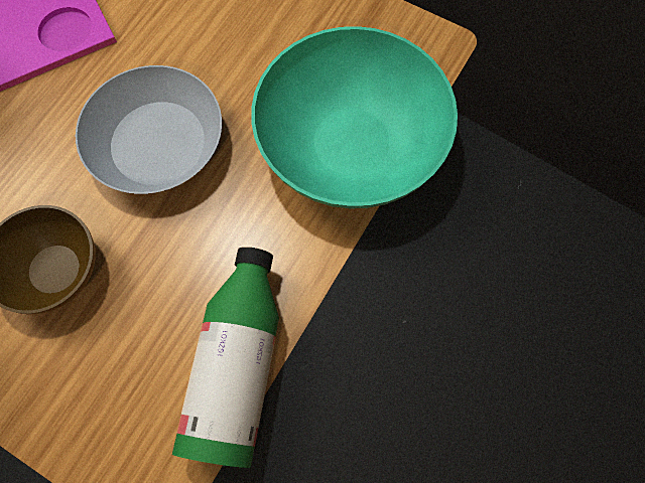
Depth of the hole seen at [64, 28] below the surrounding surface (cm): 0.6
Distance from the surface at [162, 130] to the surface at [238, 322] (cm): 22.1
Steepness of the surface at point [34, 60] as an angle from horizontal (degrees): 0
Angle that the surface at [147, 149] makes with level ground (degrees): 0
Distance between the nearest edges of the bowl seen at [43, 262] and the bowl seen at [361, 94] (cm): 15.7
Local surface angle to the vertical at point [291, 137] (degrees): 56
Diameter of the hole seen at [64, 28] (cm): 5.4
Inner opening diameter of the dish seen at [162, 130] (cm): 12.7
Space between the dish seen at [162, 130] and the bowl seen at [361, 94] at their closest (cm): 3.4
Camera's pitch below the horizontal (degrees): 71
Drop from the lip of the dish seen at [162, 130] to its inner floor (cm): 2.8
